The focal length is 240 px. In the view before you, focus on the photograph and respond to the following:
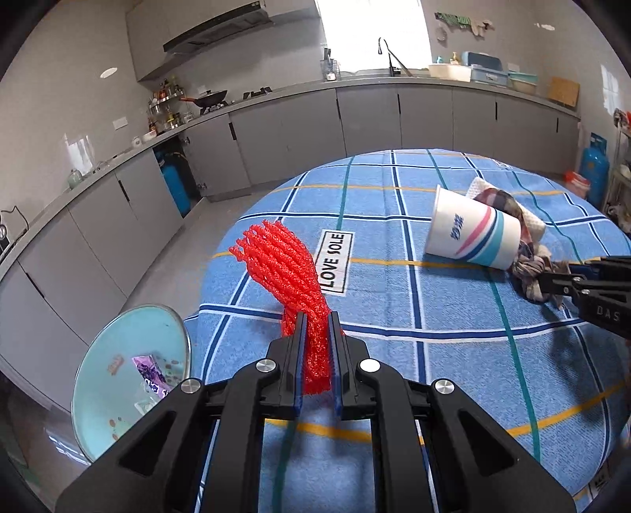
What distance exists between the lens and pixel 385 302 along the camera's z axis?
0.196 meters

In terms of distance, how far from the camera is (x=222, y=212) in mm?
1895

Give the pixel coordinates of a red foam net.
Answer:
(284, 268)

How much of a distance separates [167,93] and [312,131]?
1660mm

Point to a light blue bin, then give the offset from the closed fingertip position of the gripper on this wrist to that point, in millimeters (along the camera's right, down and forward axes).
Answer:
(130,379), offset (-289, 152, 131)

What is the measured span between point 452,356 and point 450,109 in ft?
6.383

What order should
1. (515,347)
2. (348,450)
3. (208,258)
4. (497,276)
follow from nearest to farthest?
1. (348,450)
2. (515,347)
3. (497,276)
4. (208,258)

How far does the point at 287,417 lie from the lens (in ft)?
0.216

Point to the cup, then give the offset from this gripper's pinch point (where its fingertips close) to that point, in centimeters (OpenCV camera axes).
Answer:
(473, 233), offset (13.6, -5.7, 4.7)

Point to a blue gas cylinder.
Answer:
(594, 170)

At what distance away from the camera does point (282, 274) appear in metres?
0.144

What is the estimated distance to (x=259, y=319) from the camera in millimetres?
196

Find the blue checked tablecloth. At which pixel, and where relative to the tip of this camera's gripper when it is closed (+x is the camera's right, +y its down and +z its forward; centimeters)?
[434,347], offset (8.6, 3.0, 2.4)

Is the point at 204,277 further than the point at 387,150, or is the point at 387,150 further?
the point at 387,150

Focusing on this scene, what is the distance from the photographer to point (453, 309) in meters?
0.175

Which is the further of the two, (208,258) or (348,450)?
(208,258)

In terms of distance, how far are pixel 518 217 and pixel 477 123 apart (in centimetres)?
192.3

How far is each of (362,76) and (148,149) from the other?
73.67 inches

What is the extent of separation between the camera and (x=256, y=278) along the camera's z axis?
0.480 ft

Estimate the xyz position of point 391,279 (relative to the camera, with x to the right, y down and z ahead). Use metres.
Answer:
(0.068, 0.018, 0.214)

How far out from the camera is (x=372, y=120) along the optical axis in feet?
5.046

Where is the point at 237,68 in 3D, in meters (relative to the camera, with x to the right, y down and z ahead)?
(-0.765, -1.843, 1.730)
